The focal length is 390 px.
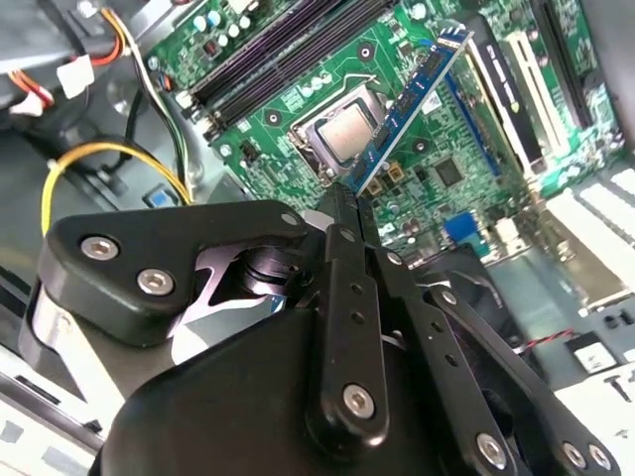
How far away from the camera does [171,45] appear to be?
0.254 m

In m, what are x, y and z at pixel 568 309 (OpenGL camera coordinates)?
(0.139, -0.042, -0.215)

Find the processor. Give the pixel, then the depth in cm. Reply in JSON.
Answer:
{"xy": [347, 134], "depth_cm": 27.2}

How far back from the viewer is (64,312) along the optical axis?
7.3cm

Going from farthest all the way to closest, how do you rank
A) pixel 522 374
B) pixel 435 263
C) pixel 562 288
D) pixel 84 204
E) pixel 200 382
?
pixel 84 204 > pixel 435 263 > pixel 562 288 > pixel 522 374 > pixel 200 382

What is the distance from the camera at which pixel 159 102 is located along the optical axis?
26.7 centimetres

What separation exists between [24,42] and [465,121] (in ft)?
0.830

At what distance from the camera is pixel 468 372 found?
3.36 inches

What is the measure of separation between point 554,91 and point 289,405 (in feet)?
0.879

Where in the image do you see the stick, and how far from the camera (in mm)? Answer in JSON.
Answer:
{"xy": [411, 104], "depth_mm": 172}

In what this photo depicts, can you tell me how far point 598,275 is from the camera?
0.730 feet

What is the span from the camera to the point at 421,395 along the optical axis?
8.0 cm

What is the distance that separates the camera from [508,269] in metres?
0.270

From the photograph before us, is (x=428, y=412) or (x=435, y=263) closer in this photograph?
(x=428, y=412)

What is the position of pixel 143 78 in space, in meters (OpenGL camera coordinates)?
(-0.113, 0.102, -0.256)

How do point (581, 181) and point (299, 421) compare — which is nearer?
point (299, 421)

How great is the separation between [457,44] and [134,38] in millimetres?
207

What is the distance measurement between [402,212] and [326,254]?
210 millimetres

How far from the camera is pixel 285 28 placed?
24.0cm
